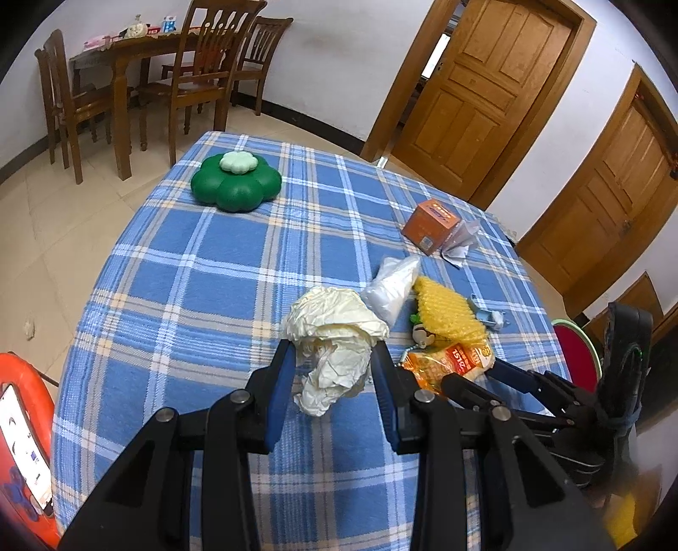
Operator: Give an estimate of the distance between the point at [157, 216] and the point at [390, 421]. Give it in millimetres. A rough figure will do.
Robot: roughly 247 mm
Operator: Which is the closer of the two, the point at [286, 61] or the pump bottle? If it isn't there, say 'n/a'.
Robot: n/a
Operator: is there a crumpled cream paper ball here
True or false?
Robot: true
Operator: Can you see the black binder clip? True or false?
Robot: false
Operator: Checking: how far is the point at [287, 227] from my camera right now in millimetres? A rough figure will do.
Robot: roughly 243 mm
